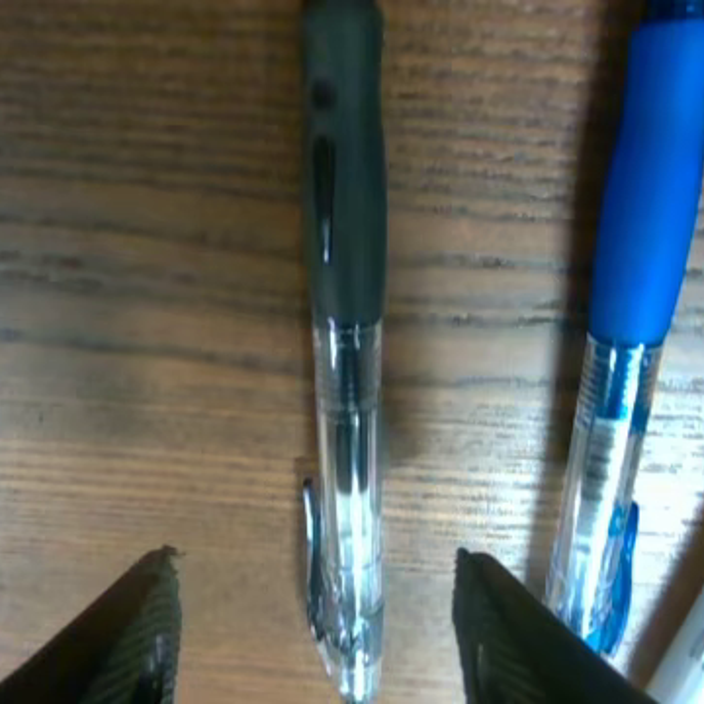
- In the approach direction, what's the distance between the fingertips and the pen seen at (681,40), in mm? Return JSON.
- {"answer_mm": 12}
- Is the pen seen at (681,40) positioned to the left or right of the gripper in this frame? Return JSON.
- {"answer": "right"}
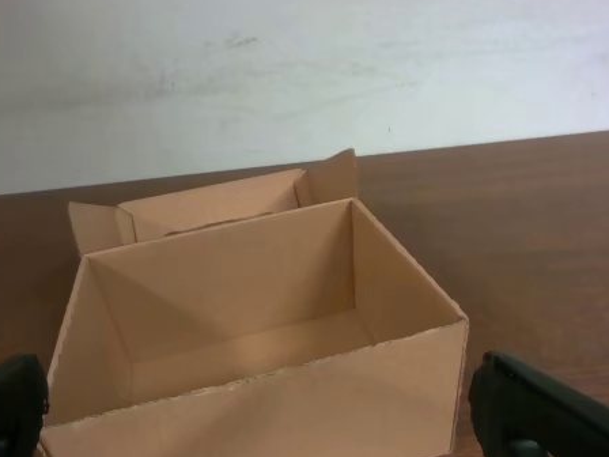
- In the approach direction, what's the distance between the fingertips and the box seen at (260,344), in mm? Return JSON.
- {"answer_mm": 189}
